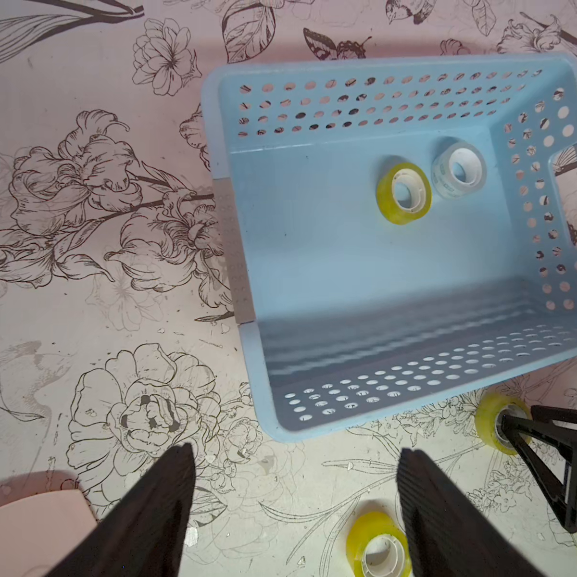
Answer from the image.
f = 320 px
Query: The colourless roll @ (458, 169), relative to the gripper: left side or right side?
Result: The answer is right.
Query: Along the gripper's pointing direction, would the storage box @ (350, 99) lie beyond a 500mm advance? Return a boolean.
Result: false
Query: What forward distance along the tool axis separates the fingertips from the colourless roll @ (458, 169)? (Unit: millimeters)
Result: 262mm forward.
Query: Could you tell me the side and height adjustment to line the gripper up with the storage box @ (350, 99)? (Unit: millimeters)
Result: Adjust 40mm right and 93mm up.
